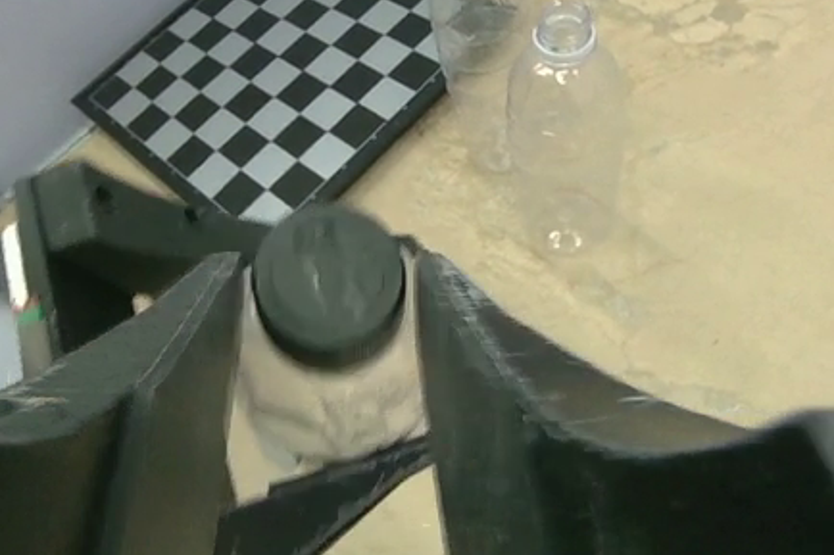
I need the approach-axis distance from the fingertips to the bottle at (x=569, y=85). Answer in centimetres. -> 21.1
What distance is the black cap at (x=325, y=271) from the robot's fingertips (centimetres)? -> 0.8
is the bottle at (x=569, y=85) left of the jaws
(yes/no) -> no
